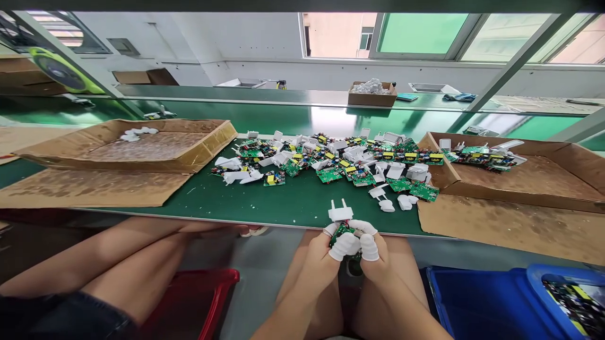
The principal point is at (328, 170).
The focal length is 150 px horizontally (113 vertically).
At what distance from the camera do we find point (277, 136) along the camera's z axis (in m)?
0.477

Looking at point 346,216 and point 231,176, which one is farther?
point 231,176

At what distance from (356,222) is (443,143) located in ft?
1.360

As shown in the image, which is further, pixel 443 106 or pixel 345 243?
pixel 443 106

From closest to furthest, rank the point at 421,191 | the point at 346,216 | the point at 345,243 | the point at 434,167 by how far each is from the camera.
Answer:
1. the point at 345,243
2. the point at 346,216
3. the point at 421,191
4. the point at 434,167

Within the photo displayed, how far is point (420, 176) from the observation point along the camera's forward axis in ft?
1.150

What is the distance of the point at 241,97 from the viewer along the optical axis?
1494 mm

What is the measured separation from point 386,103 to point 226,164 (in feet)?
2.788

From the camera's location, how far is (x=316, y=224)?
28.2 cm

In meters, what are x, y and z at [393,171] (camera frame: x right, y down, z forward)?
(0.157, 0.004, 0.359)

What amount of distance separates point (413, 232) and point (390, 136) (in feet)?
0.996

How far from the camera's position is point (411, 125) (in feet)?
8.430

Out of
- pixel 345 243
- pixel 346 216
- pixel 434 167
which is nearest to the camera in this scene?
pixel 345 243

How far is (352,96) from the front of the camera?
0.804 metres

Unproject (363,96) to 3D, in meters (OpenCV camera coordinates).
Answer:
(0.188, -0.524, 0.799)

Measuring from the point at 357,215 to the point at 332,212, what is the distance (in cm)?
10.5

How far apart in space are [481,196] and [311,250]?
0.384 m

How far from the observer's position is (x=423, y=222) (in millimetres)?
284

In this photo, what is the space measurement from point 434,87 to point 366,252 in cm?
171.0

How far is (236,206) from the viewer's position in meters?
0.316

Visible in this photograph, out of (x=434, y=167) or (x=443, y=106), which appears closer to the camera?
(x=434, y=167)

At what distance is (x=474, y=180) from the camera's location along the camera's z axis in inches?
14.80

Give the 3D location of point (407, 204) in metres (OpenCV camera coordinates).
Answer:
(0.160, 0.091, 0.300)
